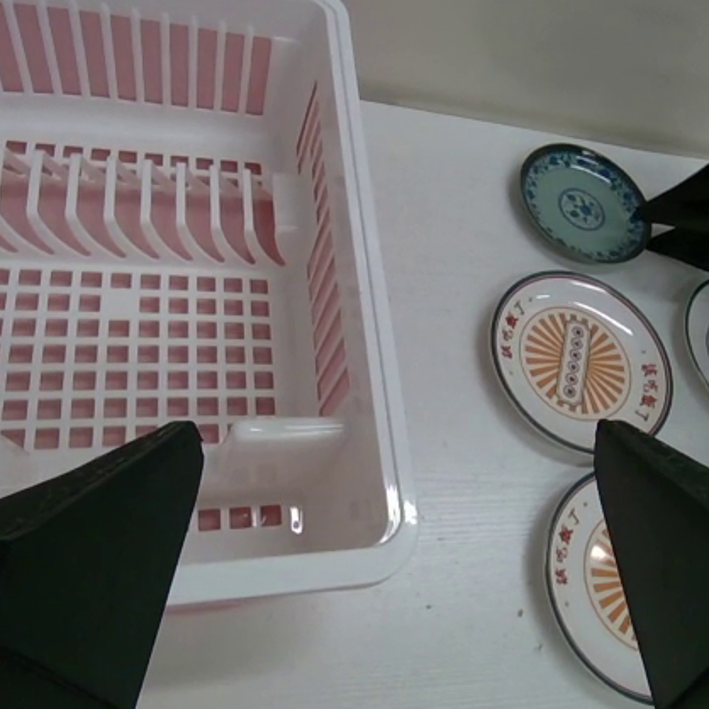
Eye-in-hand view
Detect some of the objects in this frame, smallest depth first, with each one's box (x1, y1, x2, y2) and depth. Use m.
- white plate: [546, 475, 651, 704]; 0.499 m
- white plate: [492, 271, 672, 453]; 0.599 m
- blue patterned plate: [521, 144, 651, 263]; 0.689 m

